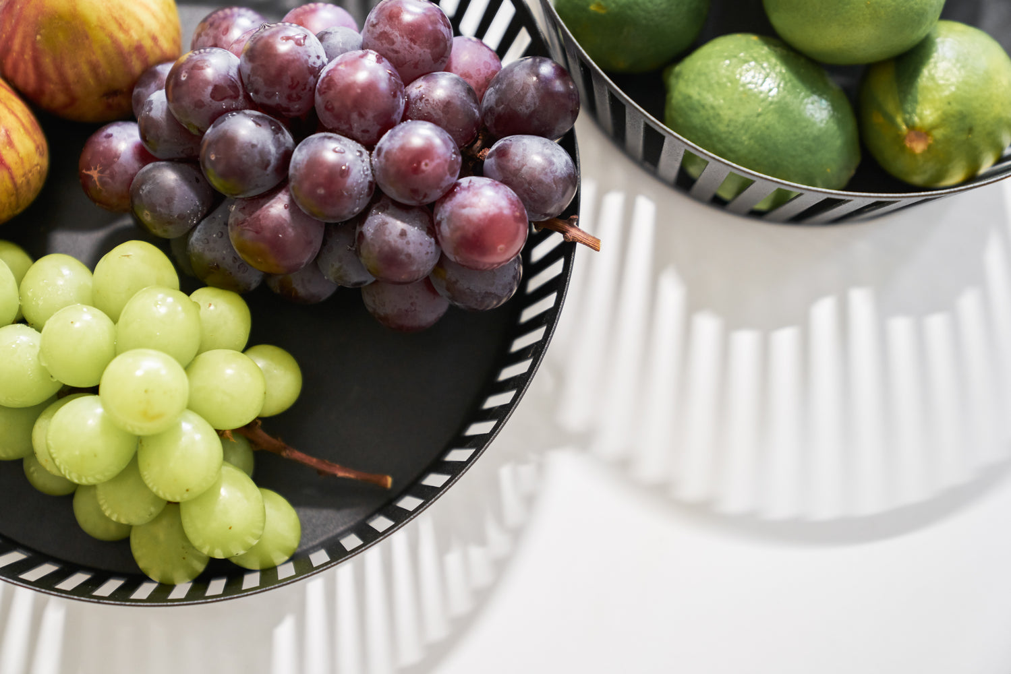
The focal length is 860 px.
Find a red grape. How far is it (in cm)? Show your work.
Pixel: (480, 224)
Endpoints: (445, 195), (518, 252)
Apparent size = √((518 − 445)² + (252 − 195)²) = 93 px
Real size ≈ 2.5 cm
Distance = focal length × real size ÷ apparent size = 860 × 2.5 ÷ 93 = 23.1 cm
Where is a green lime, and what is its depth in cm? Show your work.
Pixel: (763, 112)
Endpoints: (666, 70), (858, 159)
Apparent size = √((858 − 666)² + (159 − 70)²) = 212 px
Real size ≈ 6.5 cm
Distance = focal length × real size ÷ apparent size = 860 × 6.5 ÷ 212 = 26.4 cm
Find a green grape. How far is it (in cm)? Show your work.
Pixel: (181, 457)
Endpoints: (151, 489), (212, 427)
Apparent size = √((212 − 151)² + (489 − 427)²) = 87 px
Real size ≈ 2.3 cm
Distance = focal length × real size ÷ apparent size = 860 × 2.3 ÷ 87 = 22.7 cm
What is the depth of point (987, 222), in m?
0.319
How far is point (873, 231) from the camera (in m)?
0.318
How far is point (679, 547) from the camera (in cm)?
30.7
